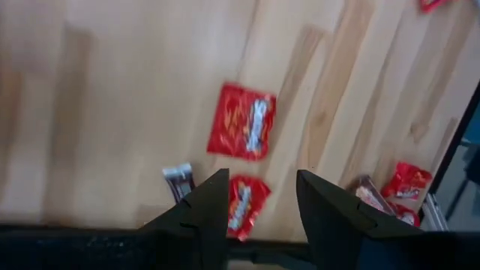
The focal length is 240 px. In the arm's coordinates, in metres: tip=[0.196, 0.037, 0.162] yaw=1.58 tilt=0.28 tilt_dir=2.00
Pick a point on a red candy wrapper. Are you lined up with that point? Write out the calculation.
Red candy wrapper: pixel (245, 107)
Spot straight below the gripper: (212, 119)
Offset right in the picture ≈ 0.036 m
Offset up in the picture ≈ 0.013 m
Picture right, in the arm's axes = (cos(yaw), sin(yaw)) = (cos(1.58), sin(1.58)) = (-0.009, 1.000)
Picture up, in the arm's axes = (-sin(yaw), cos(yaw)) = (-1.000, -0.009)
Move = offset right × picture right + offset up × picture up = 0.036 × (-0.009, 1.000) + 0.013 × (-1.000, -0.009) = (-0.013, 0.036) m
New position = tip + move = (0.196, 0.037) + (-0.013, 0.036) = (0.183, 0.073) m
Distance to move = √((-0.013)² + 0.036²) = 0.038 m
Lined up (within 0.02 m)? 0.038 ≥ 0.02, so no
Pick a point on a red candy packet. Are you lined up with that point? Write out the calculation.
Red candy packet: pixel (412, 178)
Spot straight below the gripper: (212, 119)
Offset right in the picture ≈ 0.289 m
Offset up in the picture ≈ -0.098 m
Picture right, in the arm's axes = (cos(yaw), sin(yaw)) = (cos(1.58), sin(1.58)) = (-0.009, 1.000)
Picture up, in the arm's axes = (-sin(yaw), cos(yaw)) = (-1.000, -0.009)
Move = offset right × picture right + offset up × picture up = 0.289 × (-0.009, 1.000) + (-0.098) × (-1.000, -0.009) = (0.095, 0.290) m
New position = tip + move = (0.196, 0.037) + (0.095, 0.290) = (0.291, 0.327) m
Distance to move = √(0.095² + 0.290²) = 0.305 m
Lined up (within 0.02 m)? 0.305 ≥ 0.02, so no
